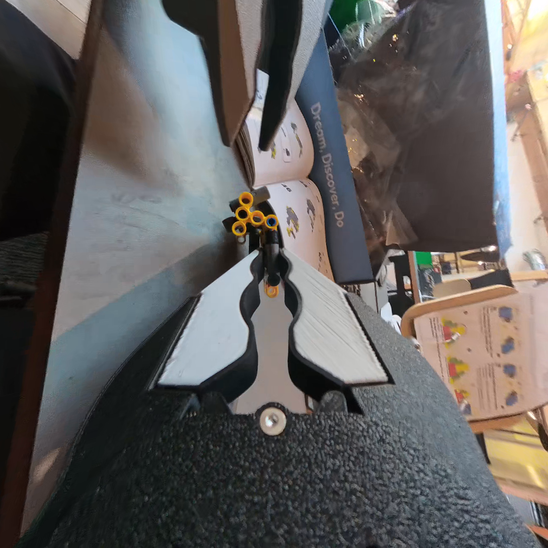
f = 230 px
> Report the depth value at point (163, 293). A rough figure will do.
Close to 5 inches.
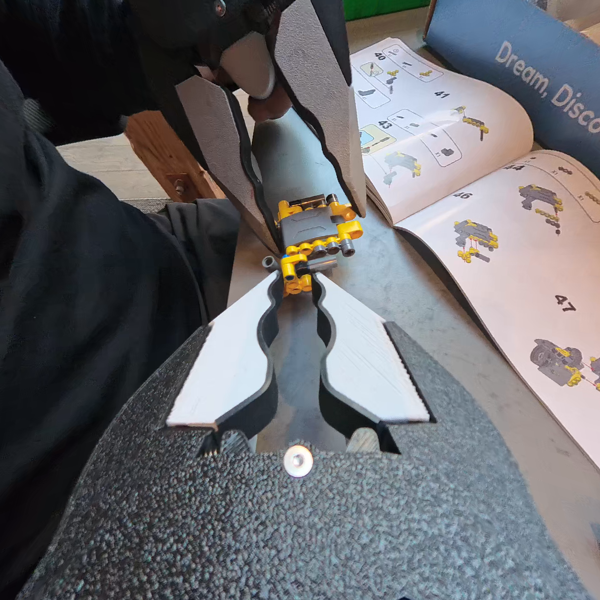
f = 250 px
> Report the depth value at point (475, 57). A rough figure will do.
Close to 8 inches.
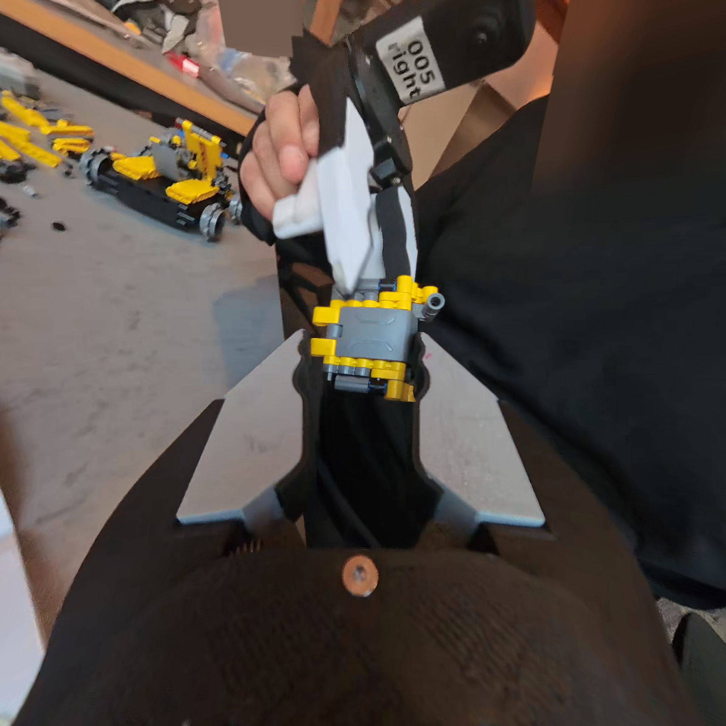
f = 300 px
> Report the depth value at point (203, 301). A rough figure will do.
Close to 10 inches.
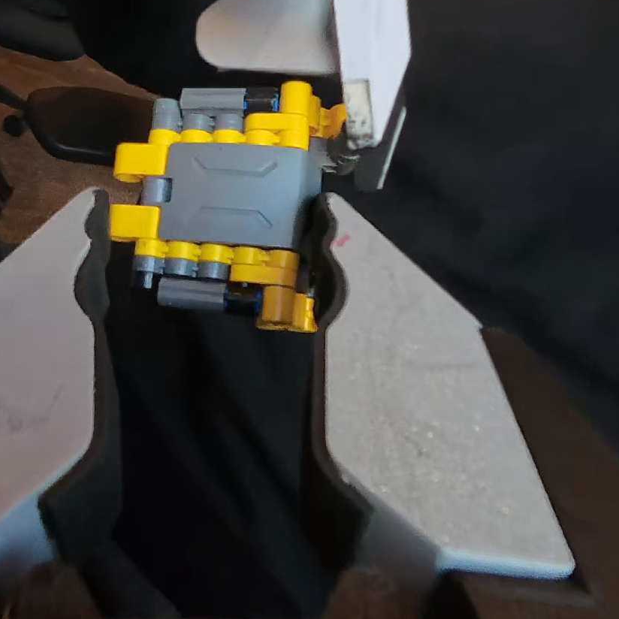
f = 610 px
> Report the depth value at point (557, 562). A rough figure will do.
Close to 3 inches.
